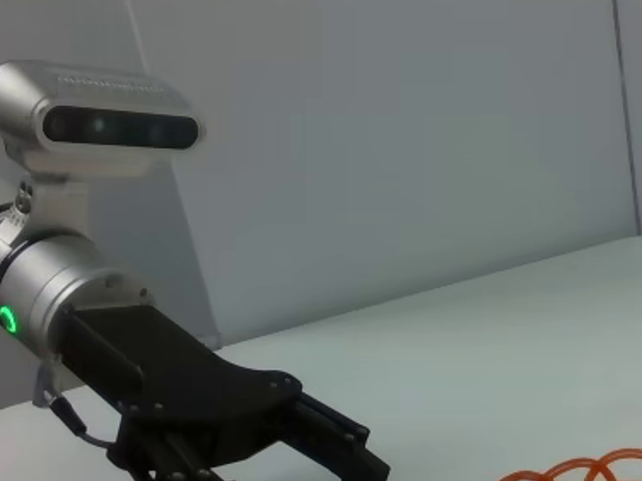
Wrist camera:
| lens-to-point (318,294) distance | 34.7 inches |
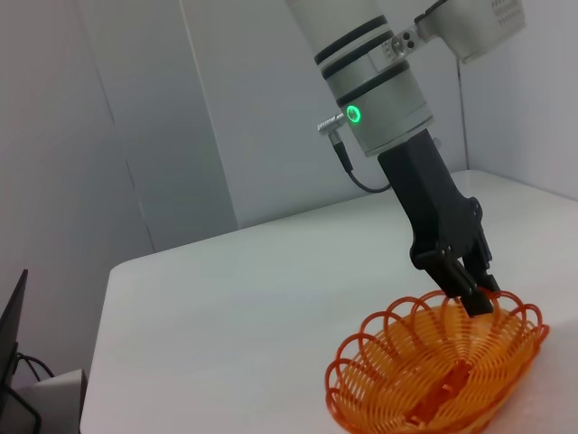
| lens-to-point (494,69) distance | 29.6 inches |
